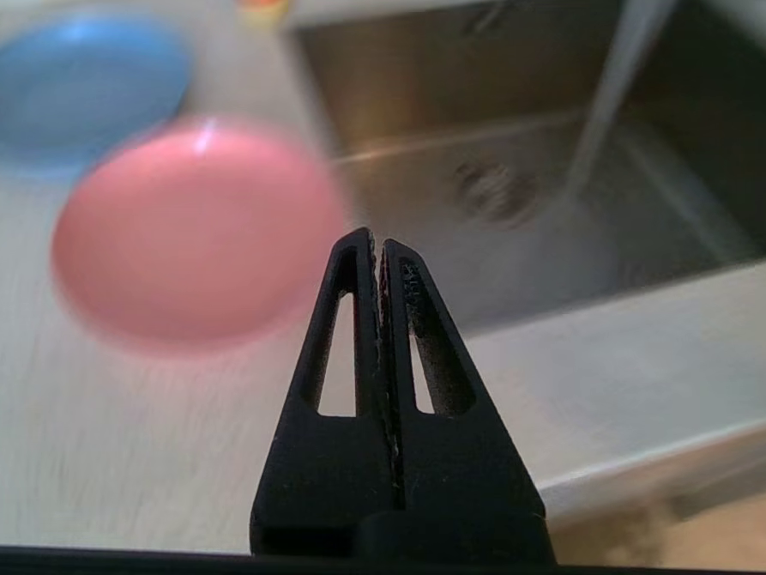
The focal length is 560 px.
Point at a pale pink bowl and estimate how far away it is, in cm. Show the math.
Position in the image: (202, 221)
Endpoints: (63, 293), (335, 183)
Apparent size = sqrt((335 - 63)**2 + (293 - 183)**2) = 293 px
Real size ~ 20.6 cm
Distance from the camera = focal length * real size / apparent size = 560 * 20.6 / 293 = 39.4 cm
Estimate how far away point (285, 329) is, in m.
0.373
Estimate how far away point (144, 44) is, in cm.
54.9
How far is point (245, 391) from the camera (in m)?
0.351
